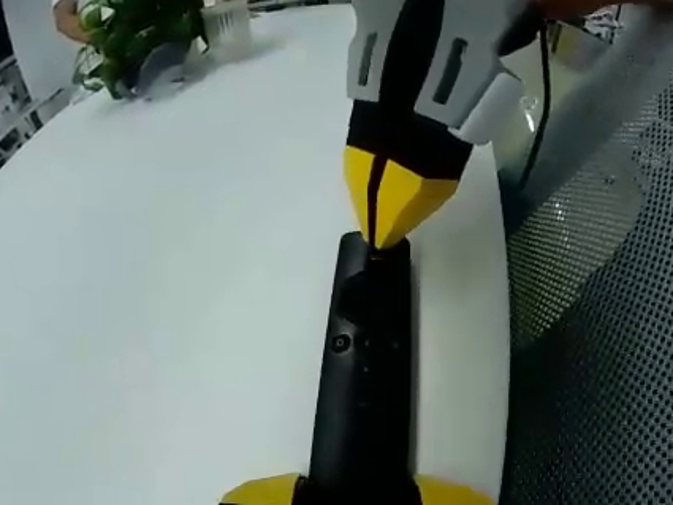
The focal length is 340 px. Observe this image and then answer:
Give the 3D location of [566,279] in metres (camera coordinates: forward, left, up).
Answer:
(0.150, -0.123, -0.010)

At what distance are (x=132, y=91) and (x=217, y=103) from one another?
0.267 meters

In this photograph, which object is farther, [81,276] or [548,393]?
[81,276]

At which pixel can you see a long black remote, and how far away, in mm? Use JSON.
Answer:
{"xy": [358, 379], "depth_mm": 132}

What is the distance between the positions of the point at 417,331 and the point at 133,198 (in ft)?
0.850

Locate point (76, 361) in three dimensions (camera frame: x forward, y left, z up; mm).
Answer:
(157, 168, -60)

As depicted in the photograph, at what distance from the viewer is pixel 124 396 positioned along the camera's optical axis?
0.142 m

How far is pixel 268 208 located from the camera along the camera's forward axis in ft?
0.734

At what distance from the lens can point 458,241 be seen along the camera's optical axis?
0.624ft

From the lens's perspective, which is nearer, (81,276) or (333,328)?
(333,328)

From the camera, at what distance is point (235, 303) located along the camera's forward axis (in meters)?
0.175

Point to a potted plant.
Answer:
(152, 15)

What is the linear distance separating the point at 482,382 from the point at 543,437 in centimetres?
4.1

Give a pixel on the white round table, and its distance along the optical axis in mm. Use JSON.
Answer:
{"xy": [152, 268], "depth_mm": 199}

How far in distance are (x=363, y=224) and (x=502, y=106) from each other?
0.090m

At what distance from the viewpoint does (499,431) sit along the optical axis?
118 mm

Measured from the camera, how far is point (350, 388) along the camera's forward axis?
0.427 ft

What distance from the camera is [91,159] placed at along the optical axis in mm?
343

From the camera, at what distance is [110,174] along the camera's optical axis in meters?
0.298

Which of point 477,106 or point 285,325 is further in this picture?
point 285,325
